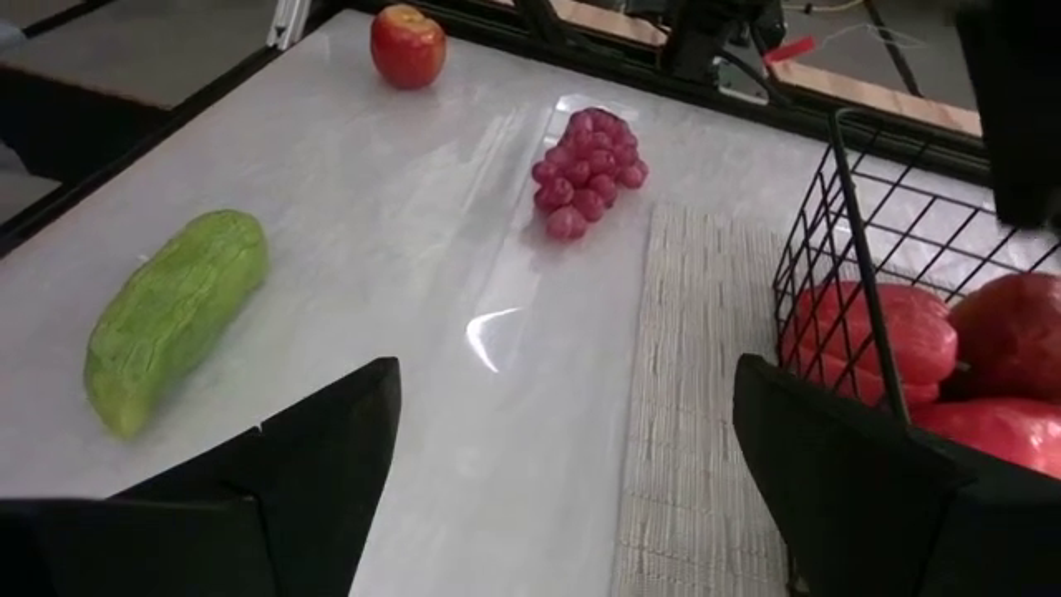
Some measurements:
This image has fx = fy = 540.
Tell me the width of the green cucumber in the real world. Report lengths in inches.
1.9
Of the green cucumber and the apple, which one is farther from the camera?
apple
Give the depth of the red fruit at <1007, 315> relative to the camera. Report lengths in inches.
11.4
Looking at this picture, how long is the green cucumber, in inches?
4.6
